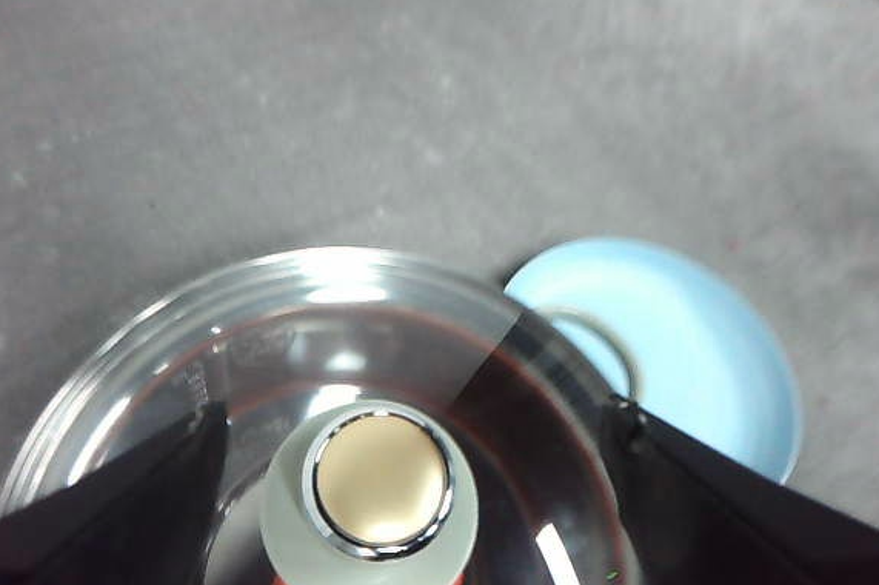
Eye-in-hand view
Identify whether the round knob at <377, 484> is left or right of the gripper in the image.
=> Left.
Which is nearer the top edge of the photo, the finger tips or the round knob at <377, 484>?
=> The finger tips.
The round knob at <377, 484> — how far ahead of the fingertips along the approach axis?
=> About 0.057m.
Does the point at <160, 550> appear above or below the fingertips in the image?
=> Below.
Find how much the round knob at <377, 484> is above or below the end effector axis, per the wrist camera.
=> 0.057m down.
